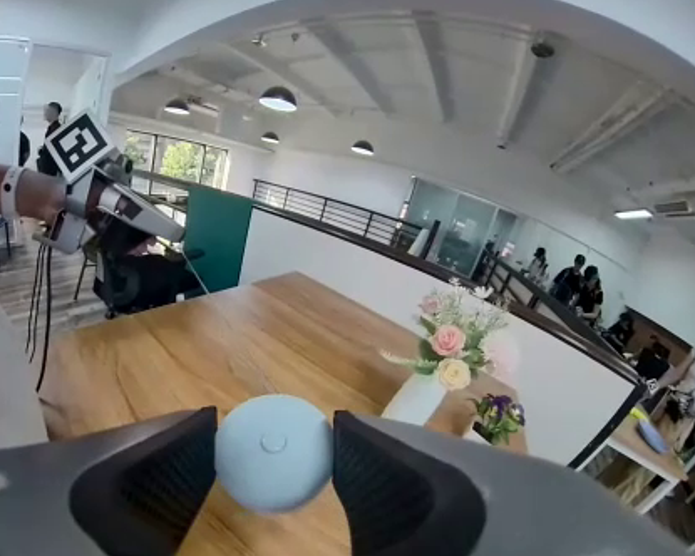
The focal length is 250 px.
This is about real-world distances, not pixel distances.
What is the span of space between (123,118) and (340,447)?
659.0 cm

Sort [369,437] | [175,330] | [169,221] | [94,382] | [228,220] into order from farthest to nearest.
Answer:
[228,220], [175,330], [94,382], [169,221], [369,437]

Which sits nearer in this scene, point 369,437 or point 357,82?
point 369,437

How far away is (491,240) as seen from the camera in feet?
18.124

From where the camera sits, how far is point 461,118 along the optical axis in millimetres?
4835

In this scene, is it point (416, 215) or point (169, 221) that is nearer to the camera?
point (169, 221)

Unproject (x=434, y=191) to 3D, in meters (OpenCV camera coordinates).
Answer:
(2.028, -1.939, 5.806)

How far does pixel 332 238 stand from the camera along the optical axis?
1.045m

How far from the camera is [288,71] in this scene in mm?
4084

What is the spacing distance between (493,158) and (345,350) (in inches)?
239.45

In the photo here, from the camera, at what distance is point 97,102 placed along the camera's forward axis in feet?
5.585

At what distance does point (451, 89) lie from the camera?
392.6 centimetres

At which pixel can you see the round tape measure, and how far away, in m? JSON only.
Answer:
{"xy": [272, 453], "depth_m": 0.082}

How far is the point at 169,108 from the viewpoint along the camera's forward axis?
3606 millimetres

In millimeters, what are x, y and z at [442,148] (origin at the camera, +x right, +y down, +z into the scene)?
(2199, -2815, 5418)

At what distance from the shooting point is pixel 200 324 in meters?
0.547

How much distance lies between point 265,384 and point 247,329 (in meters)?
0.192

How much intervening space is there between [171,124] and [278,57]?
112.41 inches
